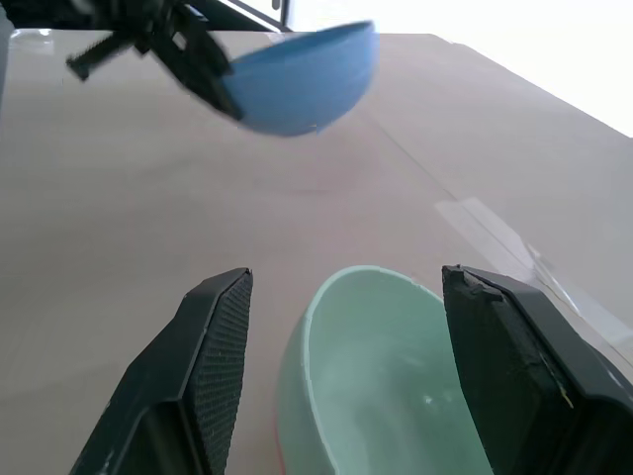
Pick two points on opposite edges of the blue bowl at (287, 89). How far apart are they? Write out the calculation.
Actual span ≈ 9.0 cm
Edges: (239, 106), (375, 61)
Apparent span = sqrt((375 - 239)^2 + (106 - 61)^2) = 143 px
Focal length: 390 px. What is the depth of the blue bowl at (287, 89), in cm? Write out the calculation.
Distance = focal length * actual span / apparent span = 390 * 9.0 / 143 = 24.5 cm
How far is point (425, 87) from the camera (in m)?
0.59
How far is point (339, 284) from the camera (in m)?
0.17
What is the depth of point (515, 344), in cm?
6.5
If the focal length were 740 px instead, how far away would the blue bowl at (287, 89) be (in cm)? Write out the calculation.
Distance = focal length * actual span / apparent span = 740 * 9.0 / 143 = 46.6 cm
